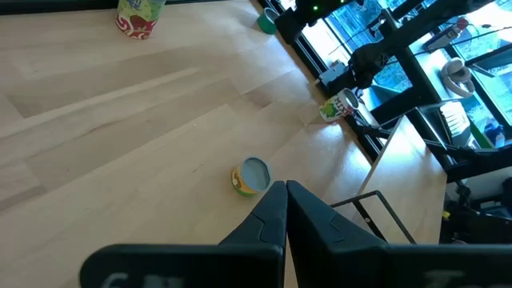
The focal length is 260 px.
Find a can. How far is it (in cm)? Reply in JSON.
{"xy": [138, 14], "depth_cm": 41.2}
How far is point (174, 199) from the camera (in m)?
0.378
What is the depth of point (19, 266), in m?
0.258
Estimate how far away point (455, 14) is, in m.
0.566
